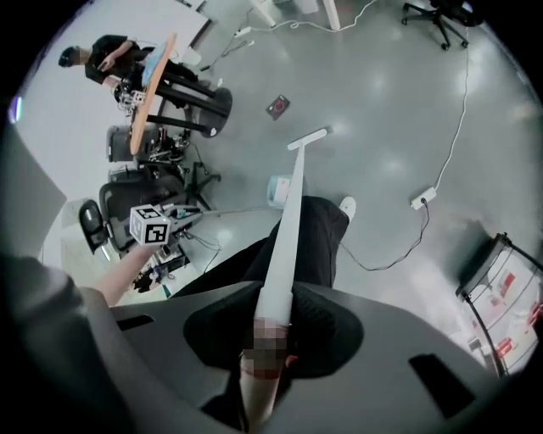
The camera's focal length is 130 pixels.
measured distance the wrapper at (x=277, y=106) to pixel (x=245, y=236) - 121 centimetres
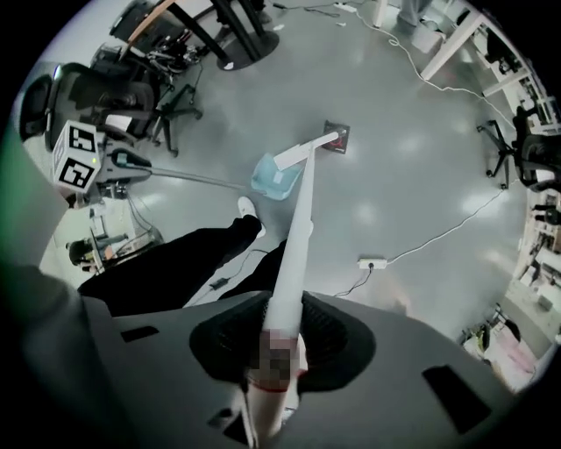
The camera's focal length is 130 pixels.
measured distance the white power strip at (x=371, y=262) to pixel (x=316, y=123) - 95 centimetres
